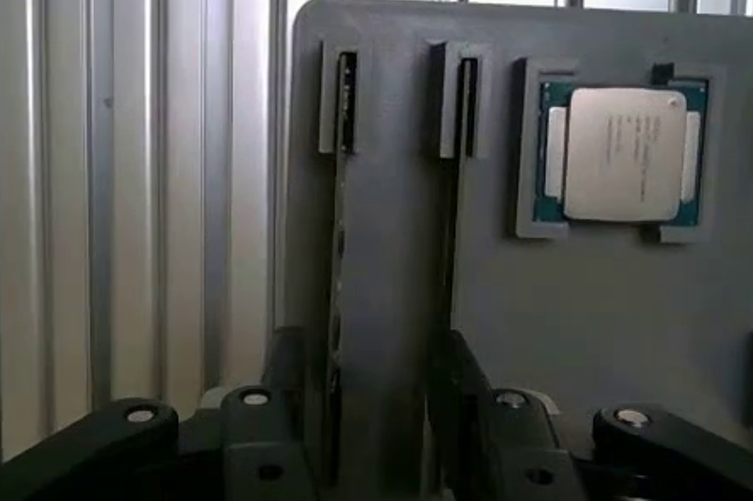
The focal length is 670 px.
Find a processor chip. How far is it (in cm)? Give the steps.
Position in the image: (626, 153)
Endpoints: (622, 222), (627, 89)
Apparent size = √((627 - 622)² + (222 - 89)²) = 133 px
Physical size ≈ 4.2 cm
Depth = focal length · physical size / apparent size = 670 · 4.2 / 133 = 21.2 cm
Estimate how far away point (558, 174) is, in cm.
21.1
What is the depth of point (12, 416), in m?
0.23
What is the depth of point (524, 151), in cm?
21.3
